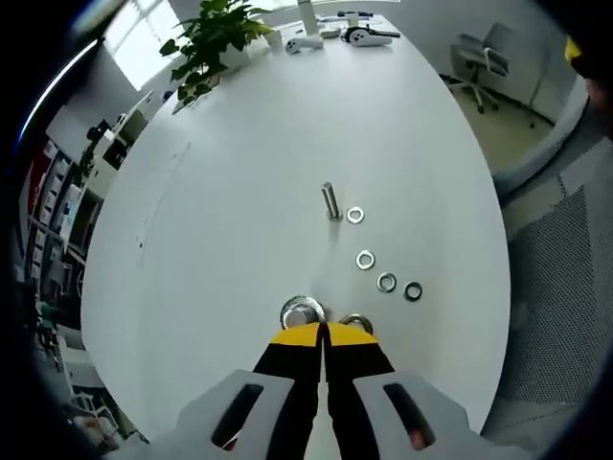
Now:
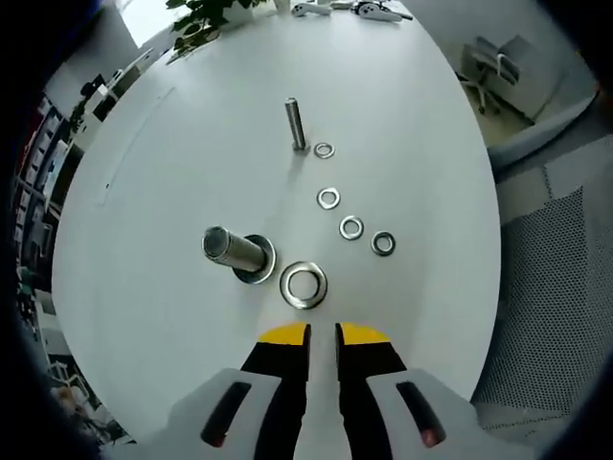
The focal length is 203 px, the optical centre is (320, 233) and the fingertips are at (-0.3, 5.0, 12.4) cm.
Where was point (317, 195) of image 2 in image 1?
[355, 258]
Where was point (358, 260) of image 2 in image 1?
[394, 307]
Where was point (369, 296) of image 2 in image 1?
[405, 334]
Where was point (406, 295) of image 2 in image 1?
[434, 328]
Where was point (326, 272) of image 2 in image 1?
[371, 322]
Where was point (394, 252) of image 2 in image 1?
[421, 296]
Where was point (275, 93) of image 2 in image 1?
[290, 144]
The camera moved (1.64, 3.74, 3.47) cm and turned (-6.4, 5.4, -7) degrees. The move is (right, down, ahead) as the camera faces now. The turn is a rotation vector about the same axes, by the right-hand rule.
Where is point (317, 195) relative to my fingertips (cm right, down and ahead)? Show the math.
Match in image 1: (355, 258)
Lens distortion: small
With the camera's turn undone = (355, 258) rotated by (6.4, -5.4, 7) degrees = (334, 238)
Parallax in y = 238 - 195 = 43 px
Pixels from centre = 238 - 233 = 5 px
Depth = (focal length × move down - pixels from centre × move ahead) / parallax = (203 × 3.74 - 5 × 3.47) / 43 = (759.22 - 17.35) / 43 = 741.87 / 43 = 17.3 cm
Right of the camera = (x - centre x) × depth / focal length = (317 - 320) × 17.3 / 203 = -0.3 cm
Down from the camera = (y - centre y) × depth / focal length = (195 - 233) × 17.3 / 203 = -3.2 cm
From the fingertips = (right, down, depth) - fingertips = (-0.3, -3.2, 17.3) - (-0.3, 5.0, 12.4) = (0.0, -8.2, 4.9) cm
Is that point where the fingertips would close? no
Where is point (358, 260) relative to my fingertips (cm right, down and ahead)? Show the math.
Match in image 1: (394, 307)
Lens distortion: too large to triangulate
Estimated depth ≈ 15.2 cm
Right of the camera = (x - centre x) × depth / focal length = (358 - 320) × 15.2 / 203 = 2.8 cm
Down from the camera = (y - centre y) × depth / focal length = (260 - 233) × 15.2 / 203 = 2.0 cm
From the fingertips = (right, down, depth) - fingertips = (2.8, 2.0, 15.2) - (-0.3, 5.0, 12.4) = (3.1, -3.0, 2.8) cm
Is that point where the fingertips would close? no
